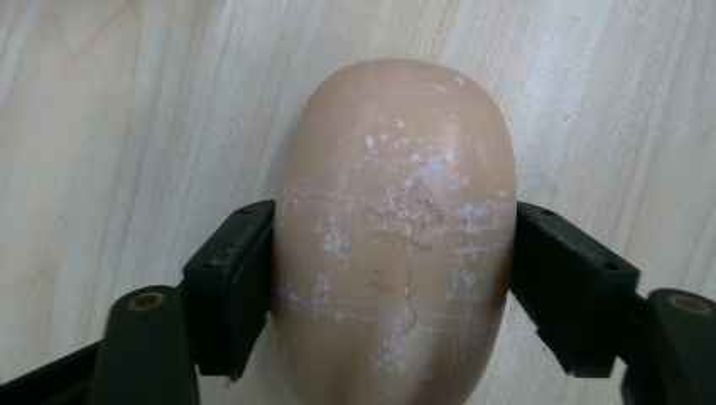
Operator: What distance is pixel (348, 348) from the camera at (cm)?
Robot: Approximately 7.0 cm.
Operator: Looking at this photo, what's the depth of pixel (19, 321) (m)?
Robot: Pixel (19, 321) sits about 0.107 m away.
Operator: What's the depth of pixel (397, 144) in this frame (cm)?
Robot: About 7.0 cm.
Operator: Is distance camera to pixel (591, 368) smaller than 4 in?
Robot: Yes.
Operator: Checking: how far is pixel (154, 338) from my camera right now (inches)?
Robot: Its depth is about 2.2 in.
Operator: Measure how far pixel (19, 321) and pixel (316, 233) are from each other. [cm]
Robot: It's about 10.3 cm.
